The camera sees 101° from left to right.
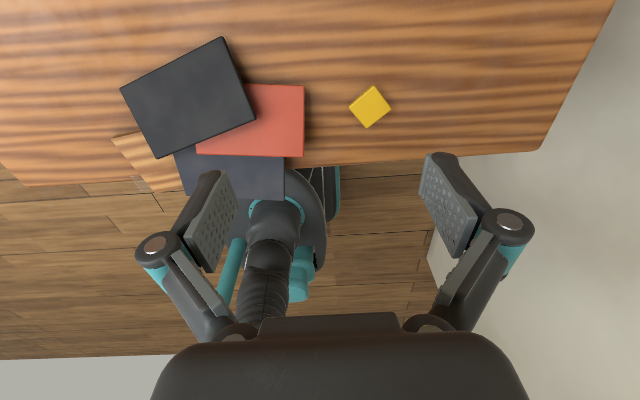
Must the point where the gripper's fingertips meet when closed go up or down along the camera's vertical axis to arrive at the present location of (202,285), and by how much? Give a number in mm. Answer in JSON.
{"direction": "down", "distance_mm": 36}

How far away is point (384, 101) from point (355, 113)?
0.033 m

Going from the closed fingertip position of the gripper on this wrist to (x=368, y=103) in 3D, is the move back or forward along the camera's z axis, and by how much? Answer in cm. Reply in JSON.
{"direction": "forward", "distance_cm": 15.0}

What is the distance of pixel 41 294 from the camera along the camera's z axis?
1901mm

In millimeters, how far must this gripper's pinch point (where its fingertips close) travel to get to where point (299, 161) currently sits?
211

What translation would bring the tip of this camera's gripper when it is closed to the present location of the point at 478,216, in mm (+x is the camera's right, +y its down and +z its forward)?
(56, 16, -38)

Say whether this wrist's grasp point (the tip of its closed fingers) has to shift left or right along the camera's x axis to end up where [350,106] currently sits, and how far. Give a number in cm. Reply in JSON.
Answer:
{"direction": "right", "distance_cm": 3.0}

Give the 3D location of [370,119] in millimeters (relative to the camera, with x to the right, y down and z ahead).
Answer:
(57, -91, 298)

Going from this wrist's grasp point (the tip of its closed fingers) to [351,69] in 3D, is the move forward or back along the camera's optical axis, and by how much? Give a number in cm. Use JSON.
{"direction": "forward", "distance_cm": 13.3}

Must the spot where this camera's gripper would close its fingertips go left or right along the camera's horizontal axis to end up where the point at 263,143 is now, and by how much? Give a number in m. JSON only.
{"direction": "left", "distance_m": 0.065}

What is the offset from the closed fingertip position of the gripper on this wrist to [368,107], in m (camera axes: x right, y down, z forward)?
(0.050, -0.091, 0.153)

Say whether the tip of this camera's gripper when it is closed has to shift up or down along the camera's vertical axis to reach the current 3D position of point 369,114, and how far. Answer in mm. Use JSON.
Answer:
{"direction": "up", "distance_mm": 85}

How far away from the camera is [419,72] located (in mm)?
271

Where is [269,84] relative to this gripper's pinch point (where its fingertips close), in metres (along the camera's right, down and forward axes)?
(-0.055, -0.109, 0.136)

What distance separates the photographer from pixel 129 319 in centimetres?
215.8

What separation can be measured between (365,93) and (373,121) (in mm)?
33

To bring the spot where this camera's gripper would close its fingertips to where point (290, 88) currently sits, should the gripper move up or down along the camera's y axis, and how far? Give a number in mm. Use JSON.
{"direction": "up", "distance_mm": 105}

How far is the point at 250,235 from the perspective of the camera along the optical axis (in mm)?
722

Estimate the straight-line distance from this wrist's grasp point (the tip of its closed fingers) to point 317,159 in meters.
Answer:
0.208

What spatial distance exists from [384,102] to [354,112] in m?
0.033
